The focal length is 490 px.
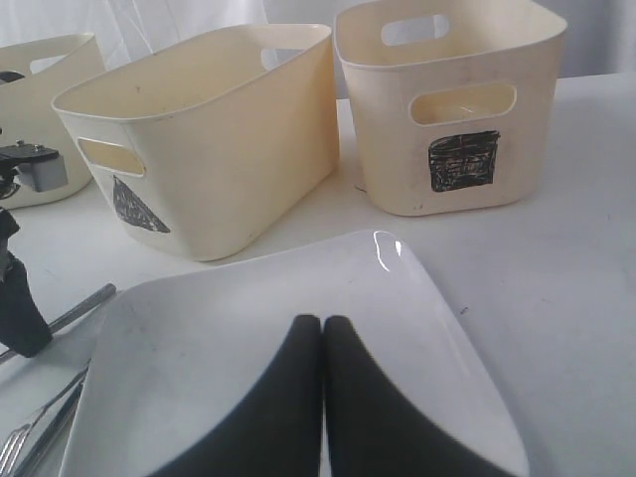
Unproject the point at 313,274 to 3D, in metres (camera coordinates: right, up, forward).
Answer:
(-0.002, -0.041, 0.359)

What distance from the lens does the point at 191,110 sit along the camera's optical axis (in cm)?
31.6

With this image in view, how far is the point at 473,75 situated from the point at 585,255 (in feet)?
0.481

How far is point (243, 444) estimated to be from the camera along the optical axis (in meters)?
0.066

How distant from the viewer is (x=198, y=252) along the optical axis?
39.7cm

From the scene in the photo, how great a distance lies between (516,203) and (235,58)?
335 millimetres

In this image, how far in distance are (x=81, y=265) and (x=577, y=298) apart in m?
0.384

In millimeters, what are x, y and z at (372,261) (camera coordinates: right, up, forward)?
(41, -32, 358)

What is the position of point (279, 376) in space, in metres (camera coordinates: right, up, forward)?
(-0.007, -0.028, 0.087)

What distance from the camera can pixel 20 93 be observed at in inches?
17.98

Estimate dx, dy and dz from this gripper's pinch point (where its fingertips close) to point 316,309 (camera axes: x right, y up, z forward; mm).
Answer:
(-2, -28, 212)

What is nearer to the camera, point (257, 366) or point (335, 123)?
point (257, 366)

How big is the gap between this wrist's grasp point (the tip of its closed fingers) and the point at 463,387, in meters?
0.172

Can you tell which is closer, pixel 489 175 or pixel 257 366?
pixel 257 366

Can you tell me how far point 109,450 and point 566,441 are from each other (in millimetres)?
235

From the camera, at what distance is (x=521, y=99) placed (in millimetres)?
329

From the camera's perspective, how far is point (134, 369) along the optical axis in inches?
12.30

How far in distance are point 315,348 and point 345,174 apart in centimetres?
39.4

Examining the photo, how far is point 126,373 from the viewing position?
1.014ft

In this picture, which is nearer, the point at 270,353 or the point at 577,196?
the point at 270,353

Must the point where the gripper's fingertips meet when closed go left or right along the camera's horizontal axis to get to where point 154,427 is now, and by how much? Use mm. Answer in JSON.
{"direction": "left", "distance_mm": 93}

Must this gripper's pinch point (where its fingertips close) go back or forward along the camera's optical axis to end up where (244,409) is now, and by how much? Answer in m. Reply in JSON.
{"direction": "back", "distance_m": 0.043}

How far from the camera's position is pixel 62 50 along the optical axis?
61.6 centimetres

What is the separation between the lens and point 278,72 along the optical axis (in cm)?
37.0

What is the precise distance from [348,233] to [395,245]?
56mm

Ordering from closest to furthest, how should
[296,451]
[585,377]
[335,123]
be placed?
[296,451] → [585,377] → [335,123]

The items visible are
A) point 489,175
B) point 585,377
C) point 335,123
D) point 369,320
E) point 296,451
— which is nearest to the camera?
point 296,451
